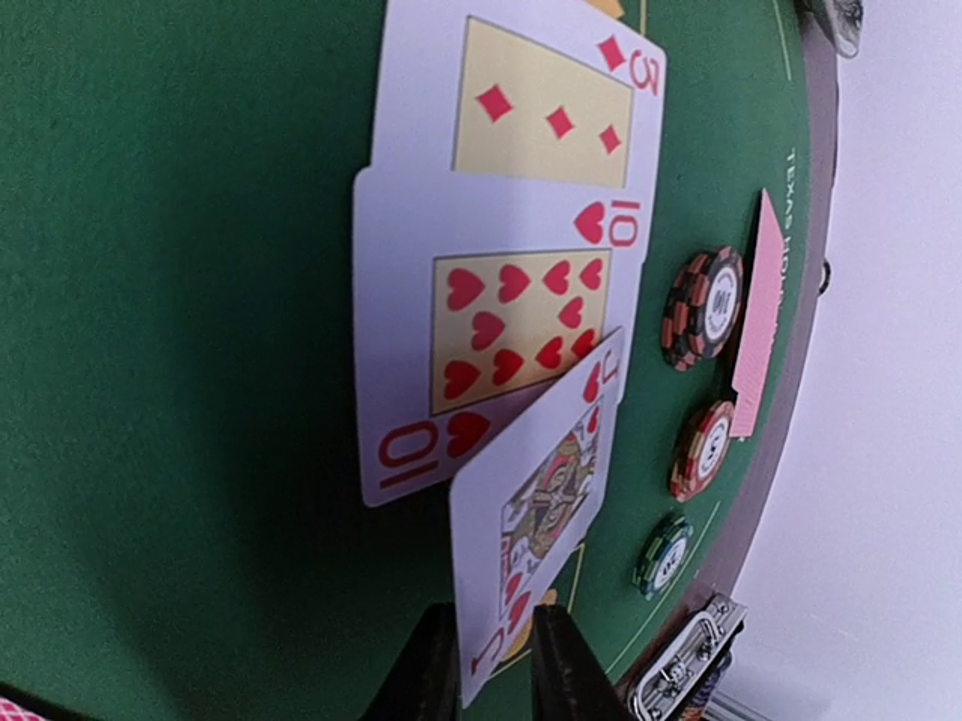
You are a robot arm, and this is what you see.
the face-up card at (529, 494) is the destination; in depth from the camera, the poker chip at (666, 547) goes closer
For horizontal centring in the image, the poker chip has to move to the left.
